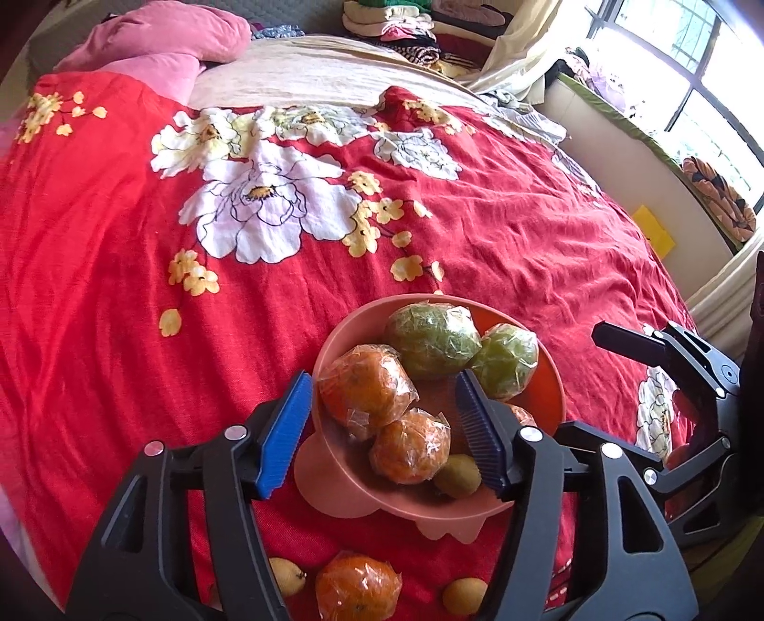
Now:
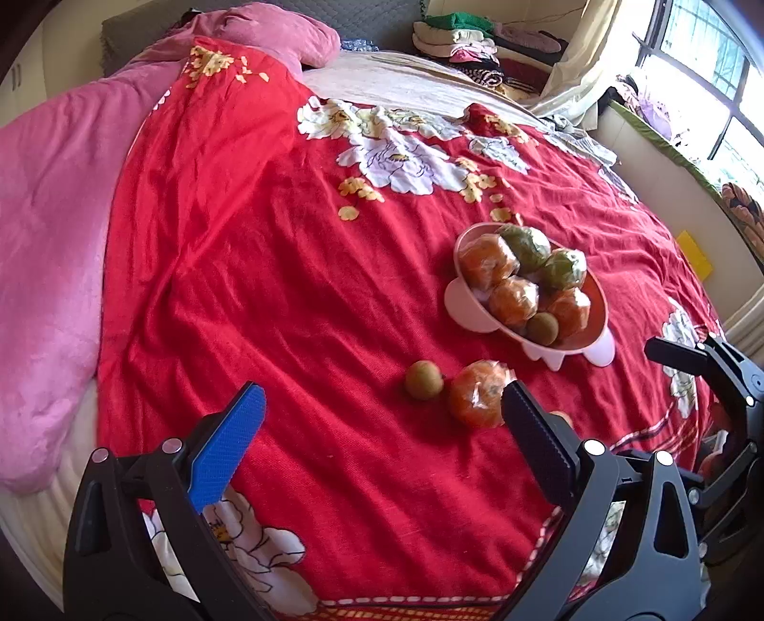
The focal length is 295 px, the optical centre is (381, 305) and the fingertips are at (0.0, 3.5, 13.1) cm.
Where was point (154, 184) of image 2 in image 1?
out of view
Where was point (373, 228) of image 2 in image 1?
[195, 351]
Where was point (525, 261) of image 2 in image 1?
[437, 370]
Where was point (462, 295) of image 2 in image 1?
[321, 464]
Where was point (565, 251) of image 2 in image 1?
[506, 334]
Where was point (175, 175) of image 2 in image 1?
out of view
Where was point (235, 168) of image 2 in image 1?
[58, 266]
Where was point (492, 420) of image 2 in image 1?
out of view
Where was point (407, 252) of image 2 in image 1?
[238, 392]
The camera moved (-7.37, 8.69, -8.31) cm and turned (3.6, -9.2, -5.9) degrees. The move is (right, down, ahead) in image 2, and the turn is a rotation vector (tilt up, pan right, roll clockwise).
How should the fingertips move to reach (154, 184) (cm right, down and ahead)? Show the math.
Match in image 1: out of view, so can't triangulate
Estimated depth: about 16.0 cm
Right of the camera: about -17.3 cm
Down from the camera: about -9.2 cm
From the fingertips = (right, down, depth) - fingertips = (-17.3, -9.2, 16.0) - (0.0, 3.5, 13.1) = (-17.3, -12.7, 2.9) cm
Between the fingers? no
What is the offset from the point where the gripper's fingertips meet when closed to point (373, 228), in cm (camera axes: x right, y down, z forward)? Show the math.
Match in image 1: (195, 351)
Lens distortion: too large to triangulate
Estimated depth: about 23.4 cm
Right of the camera: about -0.7 cm
Down from the camera: about -6.3 cm
From the fingertips = (right, down, depth) - fingertips = (-0.7, -6.3, 23.4) - (0.0, 3.5, 13.1) = (-0.7, -9.8, 10.3) cm
Between the fingers? no
